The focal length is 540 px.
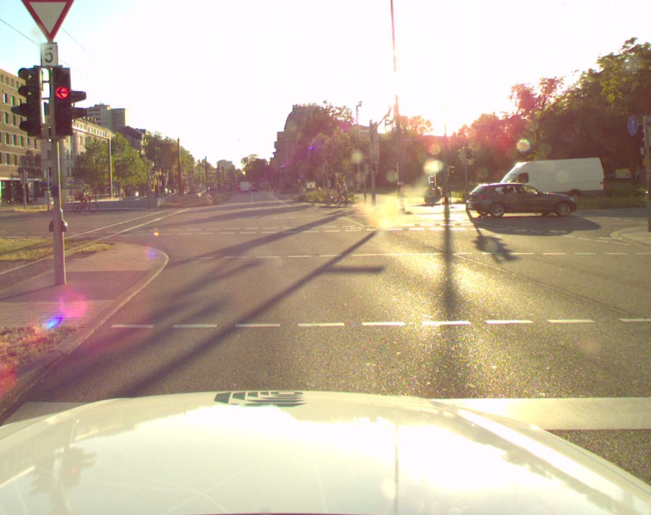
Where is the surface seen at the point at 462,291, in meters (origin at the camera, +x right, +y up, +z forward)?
(1.84, -0.42, 8.08)

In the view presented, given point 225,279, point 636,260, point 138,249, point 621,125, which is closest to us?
point 225,279

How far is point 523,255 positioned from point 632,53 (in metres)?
42.5

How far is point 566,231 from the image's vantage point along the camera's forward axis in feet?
59.6

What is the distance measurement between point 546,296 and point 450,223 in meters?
13.4

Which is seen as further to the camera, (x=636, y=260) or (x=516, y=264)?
(x=636, y=260)

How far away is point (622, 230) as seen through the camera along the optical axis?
1853 centimetres

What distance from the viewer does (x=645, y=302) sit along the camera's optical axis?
24.6ft

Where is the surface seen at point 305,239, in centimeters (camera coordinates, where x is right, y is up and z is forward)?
(-67, 56, 1578)

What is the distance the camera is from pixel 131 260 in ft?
36.8

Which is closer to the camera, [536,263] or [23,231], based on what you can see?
[536,263]

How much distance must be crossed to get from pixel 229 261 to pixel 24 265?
4547 millimetres

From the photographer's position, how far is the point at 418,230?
59.5 feet

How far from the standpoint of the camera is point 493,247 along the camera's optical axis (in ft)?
44.4

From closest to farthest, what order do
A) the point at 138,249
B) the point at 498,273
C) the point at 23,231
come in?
the point at 498,273 < the point at 138,249 < the point at 23,231

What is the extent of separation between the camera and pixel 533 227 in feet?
63.8

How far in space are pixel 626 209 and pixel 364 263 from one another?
20.6 m

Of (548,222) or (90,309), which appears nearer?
(90,309)

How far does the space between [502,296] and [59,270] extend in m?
7.71

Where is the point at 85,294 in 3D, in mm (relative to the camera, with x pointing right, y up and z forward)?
(-3536, -544, 7644)

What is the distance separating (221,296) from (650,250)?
1044cm

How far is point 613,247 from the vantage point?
1403cm

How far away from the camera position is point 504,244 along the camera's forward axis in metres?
14.3
